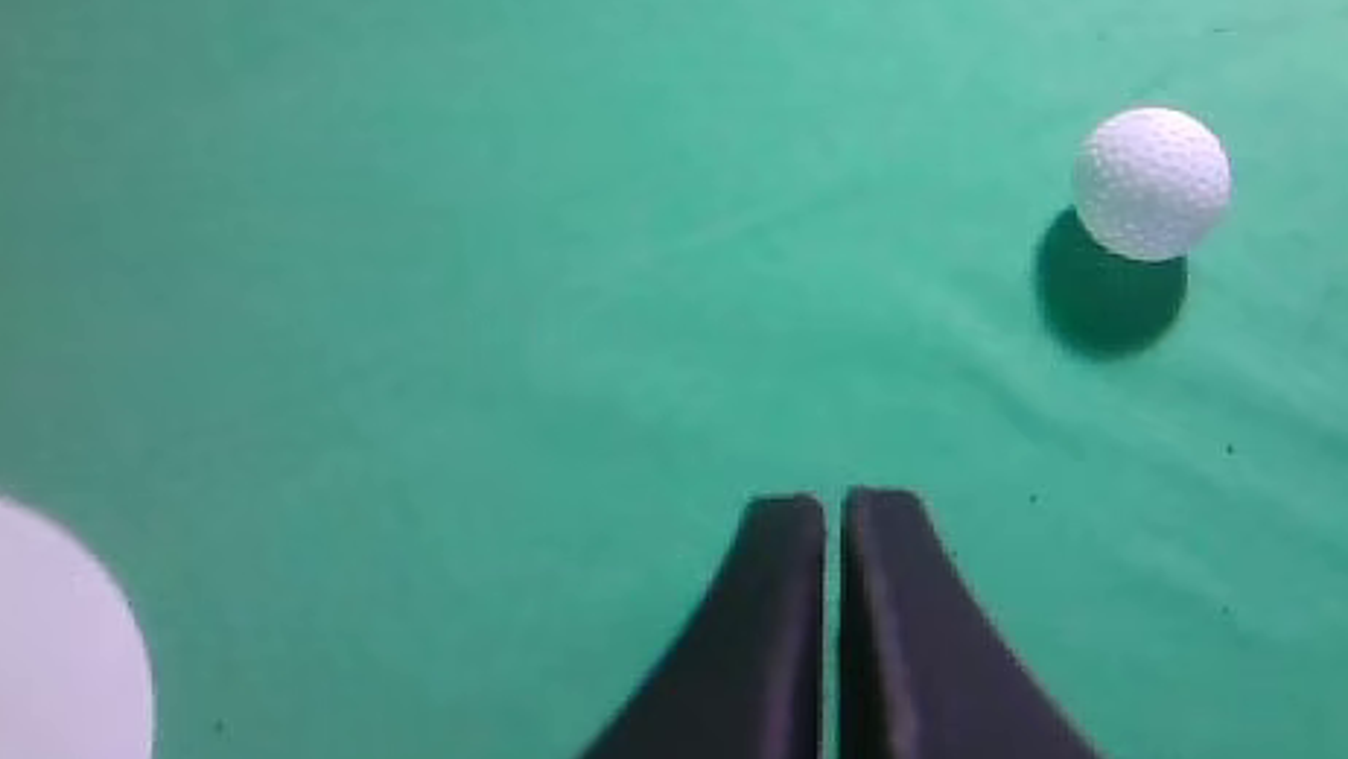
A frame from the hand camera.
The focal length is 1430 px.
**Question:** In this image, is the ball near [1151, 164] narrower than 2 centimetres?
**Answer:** no

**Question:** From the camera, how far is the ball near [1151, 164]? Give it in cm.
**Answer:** About 34.9 centimetres.

